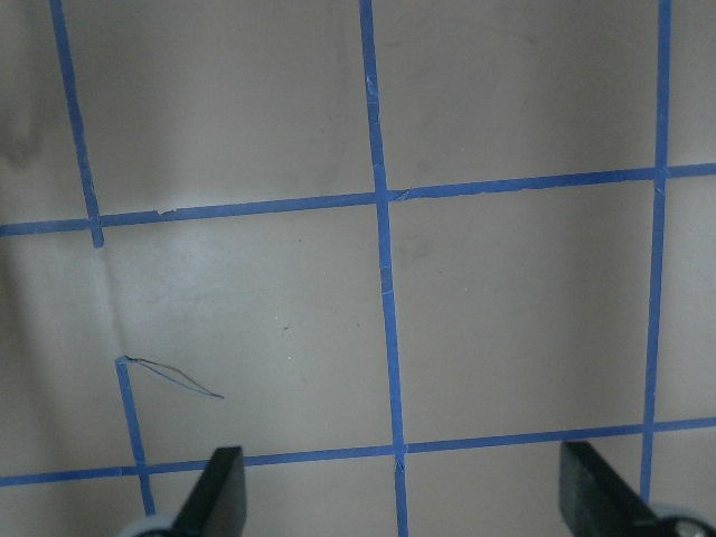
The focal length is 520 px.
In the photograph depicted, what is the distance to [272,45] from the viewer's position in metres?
0.418

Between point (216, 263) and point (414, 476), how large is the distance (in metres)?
0.277

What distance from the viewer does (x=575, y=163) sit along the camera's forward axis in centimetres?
44.2

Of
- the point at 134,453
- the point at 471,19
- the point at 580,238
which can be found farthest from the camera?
the point at 134,453

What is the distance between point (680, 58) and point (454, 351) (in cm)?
31.0

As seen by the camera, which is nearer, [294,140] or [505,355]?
[294,140]

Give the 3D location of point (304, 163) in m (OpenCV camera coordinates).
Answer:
(-0.047, -0.088, 0.439)

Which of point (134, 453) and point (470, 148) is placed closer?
point (470, 148)

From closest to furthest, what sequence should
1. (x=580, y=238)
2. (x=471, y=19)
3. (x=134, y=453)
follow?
1. (x=471, y=19)
2. (x=580, y=238)
3. (x=134, y=453)

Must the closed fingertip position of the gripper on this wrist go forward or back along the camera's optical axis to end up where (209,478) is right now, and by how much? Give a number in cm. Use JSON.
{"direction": "back", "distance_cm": 3.4}

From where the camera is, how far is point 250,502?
1.672 ft

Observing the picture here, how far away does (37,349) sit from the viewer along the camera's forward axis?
47.1 cm

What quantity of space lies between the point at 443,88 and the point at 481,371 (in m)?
0.254

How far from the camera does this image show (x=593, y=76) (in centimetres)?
42.7

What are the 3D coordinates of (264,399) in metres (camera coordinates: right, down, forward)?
(-0.089, 0.123, 0.486)

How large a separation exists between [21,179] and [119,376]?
0.190m

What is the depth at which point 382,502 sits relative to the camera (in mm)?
511

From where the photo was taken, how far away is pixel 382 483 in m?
0.507

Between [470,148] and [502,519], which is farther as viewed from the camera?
[502,519]

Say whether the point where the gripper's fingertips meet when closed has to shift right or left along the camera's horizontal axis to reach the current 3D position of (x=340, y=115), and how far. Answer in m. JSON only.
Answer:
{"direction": "left", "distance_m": 0.028}

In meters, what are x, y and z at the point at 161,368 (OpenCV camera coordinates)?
(-0.182, 0.092, 0.477)

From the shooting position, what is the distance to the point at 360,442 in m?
0.497

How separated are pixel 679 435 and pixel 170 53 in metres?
0.575

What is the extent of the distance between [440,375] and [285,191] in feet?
0.715

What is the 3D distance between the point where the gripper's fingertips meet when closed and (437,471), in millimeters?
377

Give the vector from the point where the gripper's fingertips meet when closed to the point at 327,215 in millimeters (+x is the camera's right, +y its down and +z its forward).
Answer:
(-40, -104, 289)

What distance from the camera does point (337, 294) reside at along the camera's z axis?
465mm
